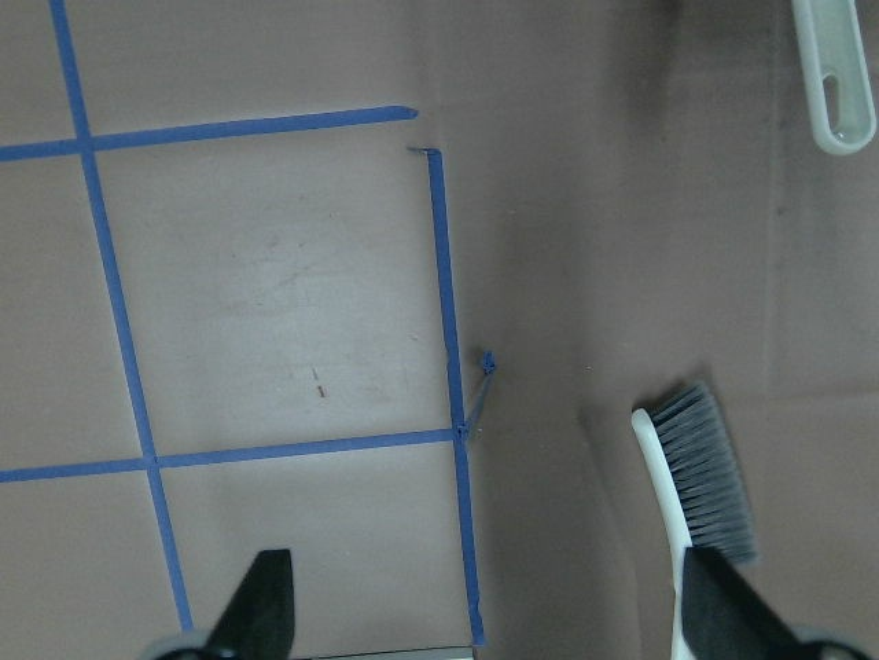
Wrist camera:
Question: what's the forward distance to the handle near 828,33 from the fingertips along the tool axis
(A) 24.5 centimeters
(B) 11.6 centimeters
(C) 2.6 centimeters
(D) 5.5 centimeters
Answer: (A) 24.5 centimeters

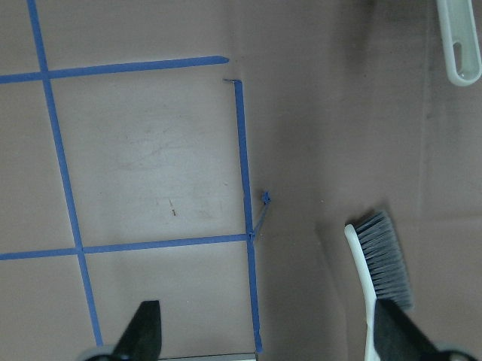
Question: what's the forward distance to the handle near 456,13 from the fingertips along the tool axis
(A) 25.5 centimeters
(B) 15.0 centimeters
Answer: (A) 25.5 centimeters

